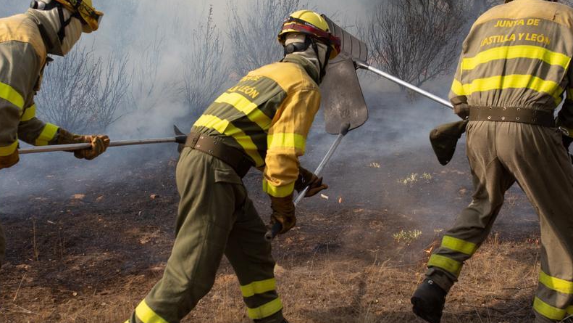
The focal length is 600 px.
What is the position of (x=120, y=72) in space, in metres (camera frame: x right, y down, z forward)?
(-2.21, -1.19, 7.95)

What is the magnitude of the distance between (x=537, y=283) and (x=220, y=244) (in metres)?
2.29

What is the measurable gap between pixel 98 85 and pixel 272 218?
5751 millimetres

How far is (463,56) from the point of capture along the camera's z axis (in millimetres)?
3173

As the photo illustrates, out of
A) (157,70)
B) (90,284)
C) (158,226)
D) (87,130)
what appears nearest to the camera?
(90,284)

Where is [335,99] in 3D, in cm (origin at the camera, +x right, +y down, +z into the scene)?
(31, -40, 386)

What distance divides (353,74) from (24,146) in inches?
219

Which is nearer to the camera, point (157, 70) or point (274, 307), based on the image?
point (274, 307)

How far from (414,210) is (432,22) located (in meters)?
5.41

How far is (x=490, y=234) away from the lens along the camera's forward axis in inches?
188

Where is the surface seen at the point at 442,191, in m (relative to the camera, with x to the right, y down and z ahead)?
(1.55, 0.30, 5.90)

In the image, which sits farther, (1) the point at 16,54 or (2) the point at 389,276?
(2) the point at 389,276

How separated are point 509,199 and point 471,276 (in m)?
1.90

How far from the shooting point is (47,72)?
782 cm

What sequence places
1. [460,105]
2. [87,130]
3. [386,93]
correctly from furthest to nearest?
[386,93]
[87,130]
[460,105]

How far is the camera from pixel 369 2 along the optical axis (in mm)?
13921

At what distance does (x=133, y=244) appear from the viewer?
467cm

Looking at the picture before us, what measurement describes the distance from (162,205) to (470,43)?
3399 millimetres

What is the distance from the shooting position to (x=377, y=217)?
5.28m

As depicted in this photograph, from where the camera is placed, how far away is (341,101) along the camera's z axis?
383cm

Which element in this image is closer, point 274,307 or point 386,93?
point 274,307

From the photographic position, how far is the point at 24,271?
4.10 metres

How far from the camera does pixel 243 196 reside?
110 inches
